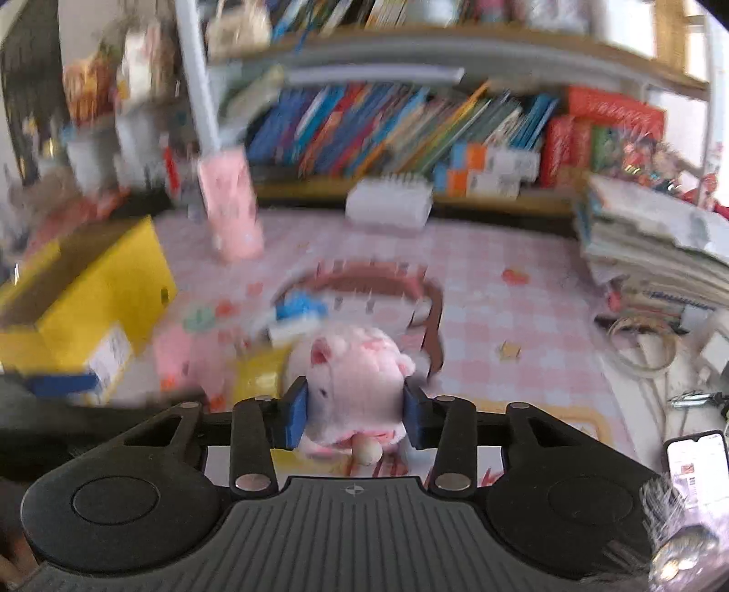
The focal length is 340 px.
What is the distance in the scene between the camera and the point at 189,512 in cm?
4.4

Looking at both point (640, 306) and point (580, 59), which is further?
point (580, 59)

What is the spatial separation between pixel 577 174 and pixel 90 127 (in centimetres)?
128.9

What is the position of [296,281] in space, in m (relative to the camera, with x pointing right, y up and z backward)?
(-0.069, 0.026, -0.425)

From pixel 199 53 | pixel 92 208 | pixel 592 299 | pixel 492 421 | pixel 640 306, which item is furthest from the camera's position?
pixel 92 208

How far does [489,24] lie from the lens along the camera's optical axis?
334 mm

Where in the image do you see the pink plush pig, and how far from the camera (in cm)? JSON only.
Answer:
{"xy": [356, 378], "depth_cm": 11.9}

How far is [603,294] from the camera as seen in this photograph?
0.340 meters

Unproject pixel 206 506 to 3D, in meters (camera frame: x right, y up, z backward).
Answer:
(-0.025, -0.035, -0.047)

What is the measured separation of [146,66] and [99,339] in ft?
1.856

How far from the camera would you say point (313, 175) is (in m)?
0.650

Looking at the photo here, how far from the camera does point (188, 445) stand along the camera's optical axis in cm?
6.8

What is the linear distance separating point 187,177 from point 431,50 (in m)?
0.709

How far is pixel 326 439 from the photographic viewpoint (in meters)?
0.118

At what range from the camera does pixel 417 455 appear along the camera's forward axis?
227 millimetres

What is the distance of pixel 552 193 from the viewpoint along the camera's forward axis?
486mm

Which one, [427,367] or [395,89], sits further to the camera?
[395,89]

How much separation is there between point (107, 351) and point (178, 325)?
99 millimetres
